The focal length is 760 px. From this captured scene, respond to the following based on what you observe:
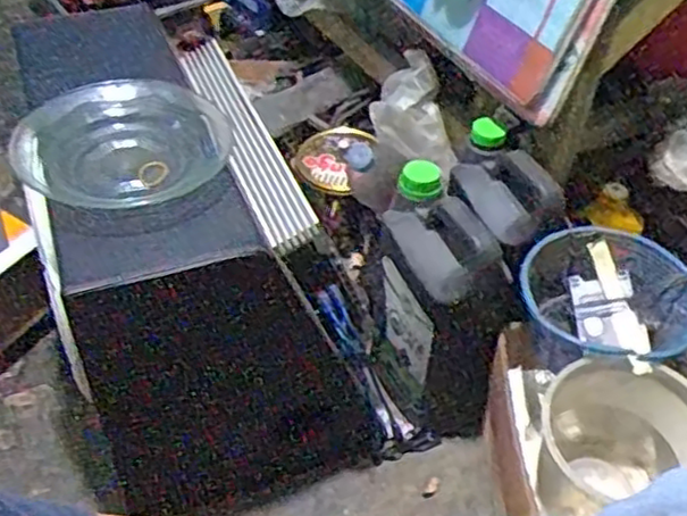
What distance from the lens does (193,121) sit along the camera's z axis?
0.87 metres

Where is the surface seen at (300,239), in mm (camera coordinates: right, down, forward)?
(-47, -20, 823)

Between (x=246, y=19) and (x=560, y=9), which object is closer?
(x=560, y=9)

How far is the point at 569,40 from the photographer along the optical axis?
2.880 feet

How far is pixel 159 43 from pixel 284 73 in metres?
0.35

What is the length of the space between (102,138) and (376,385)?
0.47m

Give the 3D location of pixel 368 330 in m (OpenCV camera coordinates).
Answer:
(0.033, 0.095, 1.008)

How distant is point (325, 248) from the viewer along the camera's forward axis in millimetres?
842

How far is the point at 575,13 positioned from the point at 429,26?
23.4 centimetres

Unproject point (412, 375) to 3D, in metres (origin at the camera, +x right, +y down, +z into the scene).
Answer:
(0.091, 0.155, 1.006)

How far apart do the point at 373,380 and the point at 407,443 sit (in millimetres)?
100

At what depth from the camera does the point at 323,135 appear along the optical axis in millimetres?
1291

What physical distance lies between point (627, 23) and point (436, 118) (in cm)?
31.6

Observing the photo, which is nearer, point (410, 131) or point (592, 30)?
point (592, 30)

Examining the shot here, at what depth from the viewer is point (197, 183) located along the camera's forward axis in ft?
2.44

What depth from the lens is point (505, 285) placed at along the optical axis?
0.92m

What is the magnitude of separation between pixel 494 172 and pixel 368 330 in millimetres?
274

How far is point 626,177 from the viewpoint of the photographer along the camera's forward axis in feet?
3.48

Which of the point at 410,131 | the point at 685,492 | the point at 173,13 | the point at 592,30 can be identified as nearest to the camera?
the point at 685,492

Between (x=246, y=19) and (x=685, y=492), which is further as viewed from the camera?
(x=246, y=19)

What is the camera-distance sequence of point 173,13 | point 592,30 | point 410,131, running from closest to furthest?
1. point 592,30
2. point 410,131
3. point 173,13

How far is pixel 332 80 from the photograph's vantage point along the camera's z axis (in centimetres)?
147.2

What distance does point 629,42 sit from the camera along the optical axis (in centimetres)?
90.5
